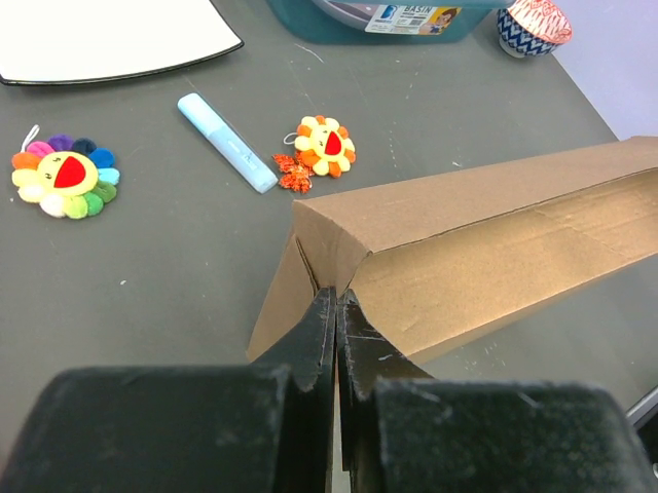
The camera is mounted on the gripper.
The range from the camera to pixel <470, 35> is 60.0 cm.
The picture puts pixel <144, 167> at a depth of 35.0 cm.
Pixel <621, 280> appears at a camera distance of 47.9 cm.
